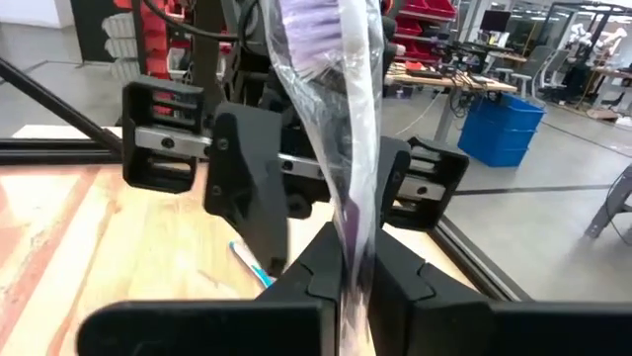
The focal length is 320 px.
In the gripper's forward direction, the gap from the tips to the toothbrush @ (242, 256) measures eleven inches.
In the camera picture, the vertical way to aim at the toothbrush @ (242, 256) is down.
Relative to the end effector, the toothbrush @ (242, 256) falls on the left.
